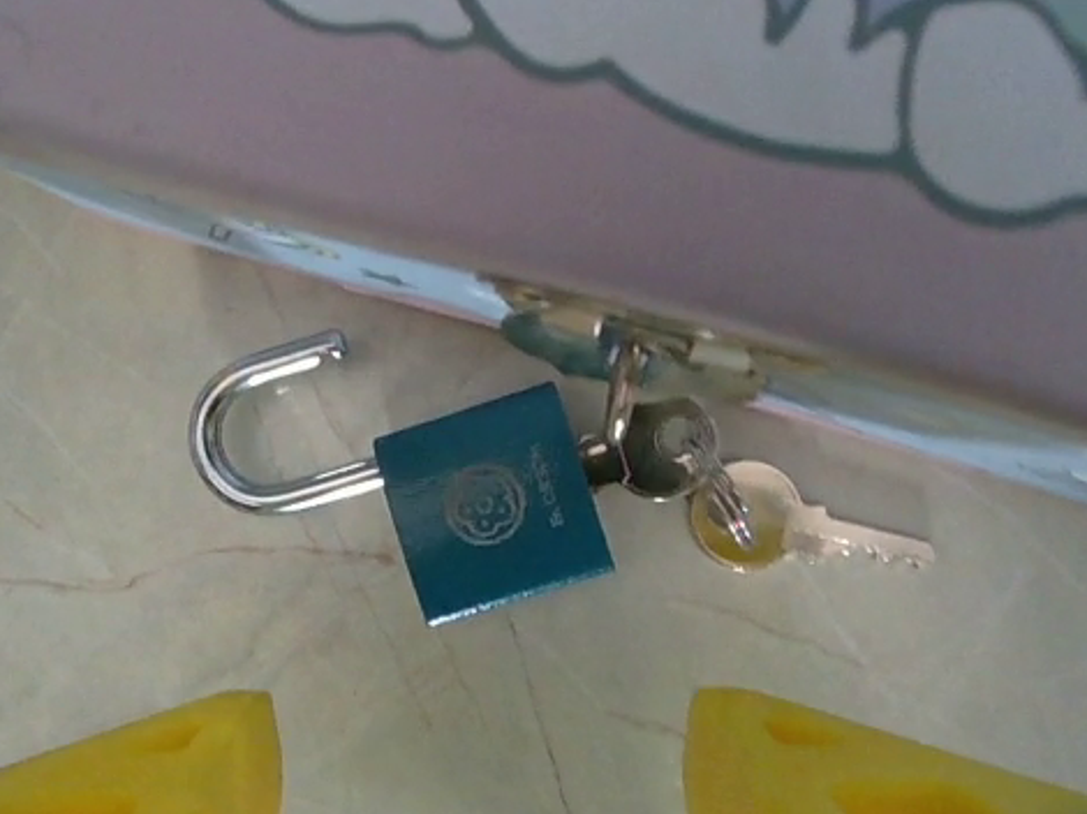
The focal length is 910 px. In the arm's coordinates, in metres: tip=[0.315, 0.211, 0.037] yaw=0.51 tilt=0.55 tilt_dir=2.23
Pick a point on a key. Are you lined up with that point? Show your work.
Key: at (662, 449)
Spot straight below the gripper: (497, 679)
Offset right in the picture ≈ 0.022 m
Offset up in the picture ≈ 0.030 m
Picture right, in the arm's axes = (cos(yaw), sin(yaw)) = (cos(0.51), sin(0.51)) = (0.873, 0.488)
Picture up, in the arm's axes = (-sin(yaw), cos(yaw)) = (-0.488, 0.873)
Move = offset right × picture right + offset up × picture up = 0.022 × (0.873, 0.488) + 0.030 × (-0.488, 0.873) = (0.005, 0.037) m
New position = tip + move = (0.315, 0.211) + (0.005, 0.037) = (0.320, 0.248) m
Length of the move = √(0.005² + 0.037²) = 0.037 m
Lined up (within 0.02 m)? 0.037 ≥ 0.02, so no
